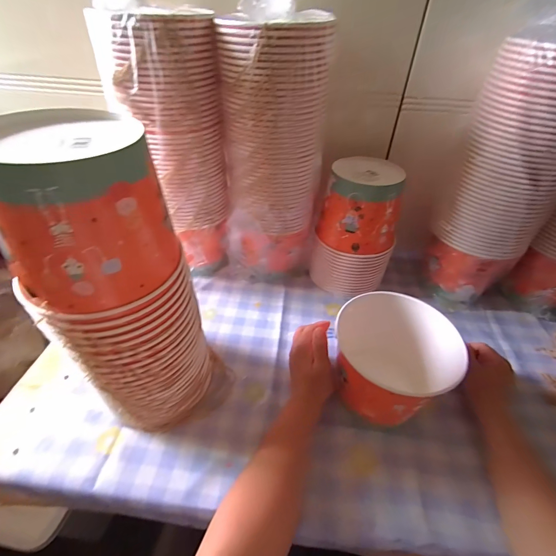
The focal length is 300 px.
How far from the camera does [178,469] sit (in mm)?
396

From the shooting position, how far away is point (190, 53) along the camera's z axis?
1.351 ft

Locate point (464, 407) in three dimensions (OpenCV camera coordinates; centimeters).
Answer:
(27.5, 19.0, 44.9)

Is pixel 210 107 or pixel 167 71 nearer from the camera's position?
pixel 167 71

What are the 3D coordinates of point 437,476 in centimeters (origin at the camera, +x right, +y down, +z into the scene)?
(21.6, 26.8, 41.0)

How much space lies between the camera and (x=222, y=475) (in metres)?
0.397

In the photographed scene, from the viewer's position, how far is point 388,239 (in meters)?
0.575

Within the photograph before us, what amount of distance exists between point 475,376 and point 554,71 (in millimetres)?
408

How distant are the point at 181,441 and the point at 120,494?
0.087m

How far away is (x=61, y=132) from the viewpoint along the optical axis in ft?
0.886

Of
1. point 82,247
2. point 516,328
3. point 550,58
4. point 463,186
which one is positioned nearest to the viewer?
point 82,247

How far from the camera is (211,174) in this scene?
53.9 centimetres

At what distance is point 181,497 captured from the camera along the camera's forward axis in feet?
1.231

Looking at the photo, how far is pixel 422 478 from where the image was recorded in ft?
1.330

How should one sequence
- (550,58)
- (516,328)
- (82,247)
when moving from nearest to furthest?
(82,247), (550,58), (516,328)

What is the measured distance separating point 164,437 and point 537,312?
736 millimetres

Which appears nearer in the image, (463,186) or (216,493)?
(216,493)

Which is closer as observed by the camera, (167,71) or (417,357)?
(167,71)

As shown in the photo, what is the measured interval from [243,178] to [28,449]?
19.71 inches

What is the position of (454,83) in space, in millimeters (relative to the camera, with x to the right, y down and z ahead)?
(299, -330, 516)

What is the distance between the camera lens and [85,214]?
23.3 centimetres

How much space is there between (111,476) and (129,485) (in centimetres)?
2.8

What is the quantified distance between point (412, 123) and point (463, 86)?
0.357 feet
